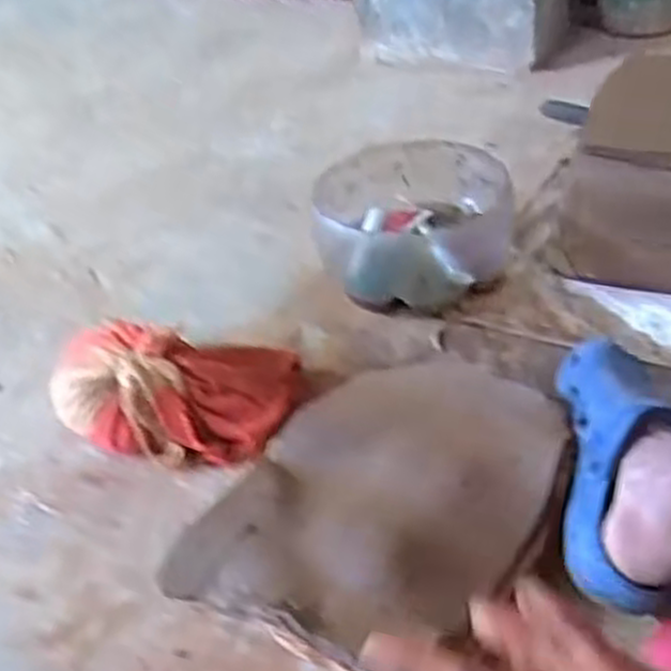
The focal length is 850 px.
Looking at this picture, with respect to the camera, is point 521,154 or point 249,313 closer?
point 249,313

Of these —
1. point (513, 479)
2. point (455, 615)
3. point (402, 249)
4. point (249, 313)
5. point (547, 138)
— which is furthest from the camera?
point (547, 138)

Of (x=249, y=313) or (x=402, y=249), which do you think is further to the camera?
(x=249, y=313)

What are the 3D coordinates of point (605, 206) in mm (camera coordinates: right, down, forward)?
(290, -139, 895)

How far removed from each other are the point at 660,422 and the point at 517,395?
133 mm

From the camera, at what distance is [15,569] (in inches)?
31.56

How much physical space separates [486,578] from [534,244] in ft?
1.720

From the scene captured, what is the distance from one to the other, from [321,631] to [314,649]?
2.5 cm

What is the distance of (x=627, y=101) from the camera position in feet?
3.323

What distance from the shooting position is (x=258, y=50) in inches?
68.73

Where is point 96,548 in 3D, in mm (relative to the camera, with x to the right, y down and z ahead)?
(-219, 197, 812)

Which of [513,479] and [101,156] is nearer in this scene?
[513,479]

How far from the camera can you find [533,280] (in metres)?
0.994

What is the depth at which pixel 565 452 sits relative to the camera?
71.9 cm

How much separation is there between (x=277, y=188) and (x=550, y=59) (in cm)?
60.5

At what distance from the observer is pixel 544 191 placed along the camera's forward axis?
120.3 cm

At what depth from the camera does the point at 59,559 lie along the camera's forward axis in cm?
80.8

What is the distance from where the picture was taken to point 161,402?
864 millimetres

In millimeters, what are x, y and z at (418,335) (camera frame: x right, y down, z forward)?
(98, 0, 995)

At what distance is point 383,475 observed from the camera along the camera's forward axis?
0.744 metres

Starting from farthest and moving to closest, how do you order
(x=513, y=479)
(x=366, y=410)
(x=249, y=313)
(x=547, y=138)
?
(x=547, y=138), (x=249, y=313), (x=366, y=410), (x=513, y=479)

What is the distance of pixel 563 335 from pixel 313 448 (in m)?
0.330

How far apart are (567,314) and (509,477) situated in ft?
1.005
